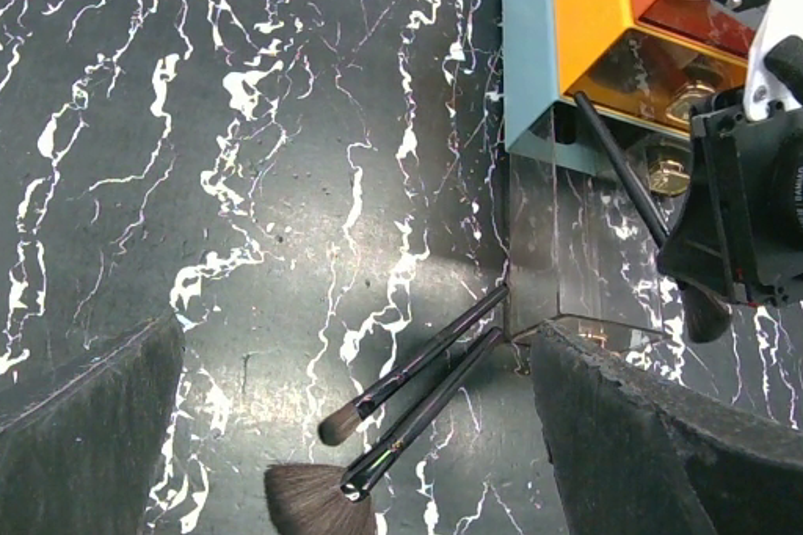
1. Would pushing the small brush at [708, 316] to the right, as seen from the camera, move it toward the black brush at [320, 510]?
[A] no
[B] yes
[A] no
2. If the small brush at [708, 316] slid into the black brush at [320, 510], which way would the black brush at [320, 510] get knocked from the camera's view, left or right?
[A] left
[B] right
[A] left
